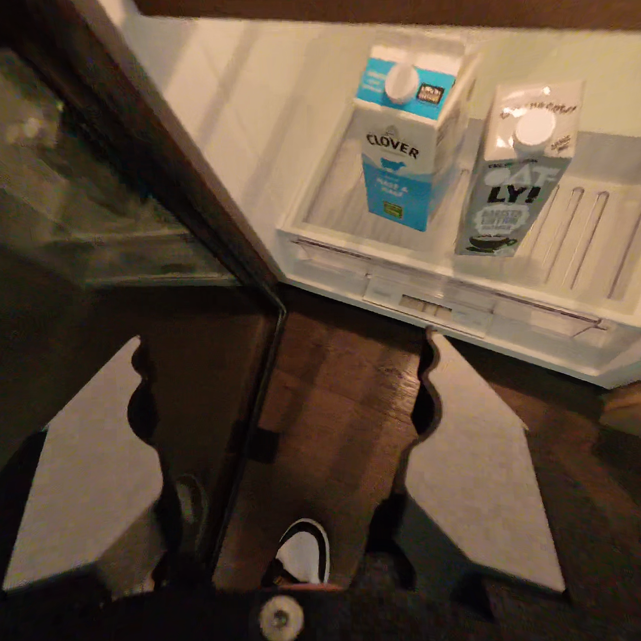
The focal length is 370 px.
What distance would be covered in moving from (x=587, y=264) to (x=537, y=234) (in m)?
0.09

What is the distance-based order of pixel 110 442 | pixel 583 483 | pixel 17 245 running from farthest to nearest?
pixel 583 483
pixel 17 245
pixel 110 442

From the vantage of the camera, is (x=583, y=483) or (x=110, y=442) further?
(x=583, y=483)

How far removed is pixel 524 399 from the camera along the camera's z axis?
726 millimetres

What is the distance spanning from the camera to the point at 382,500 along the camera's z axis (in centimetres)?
70.9

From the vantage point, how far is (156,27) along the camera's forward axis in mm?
347

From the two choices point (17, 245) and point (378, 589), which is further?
point (17, 245)

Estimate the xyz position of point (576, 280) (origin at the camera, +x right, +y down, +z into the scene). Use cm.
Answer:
(38.4, -5.3, 61.6)

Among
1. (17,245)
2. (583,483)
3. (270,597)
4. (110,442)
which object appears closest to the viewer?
(270,597)

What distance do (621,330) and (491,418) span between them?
551 millimetres

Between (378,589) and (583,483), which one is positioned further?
(583,483)

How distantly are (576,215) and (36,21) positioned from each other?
721 millimetres

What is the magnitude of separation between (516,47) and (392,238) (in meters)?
0.35

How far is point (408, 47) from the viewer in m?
0.41

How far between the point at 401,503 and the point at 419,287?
2.006 feet

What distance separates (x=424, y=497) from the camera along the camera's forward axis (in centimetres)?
6.9

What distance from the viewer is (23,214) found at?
0.32m

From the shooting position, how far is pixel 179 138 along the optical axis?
0.41 m

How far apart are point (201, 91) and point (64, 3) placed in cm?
16.1

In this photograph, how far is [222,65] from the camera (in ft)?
1.42

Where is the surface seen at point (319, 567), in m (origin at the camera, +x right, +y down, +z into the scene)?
(-0.003, 0.470, 0.648)

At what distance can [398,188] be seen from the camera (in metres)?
0.53

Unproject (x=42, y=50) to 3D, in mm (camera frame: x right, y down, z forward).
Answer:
(-197, -187, 267)
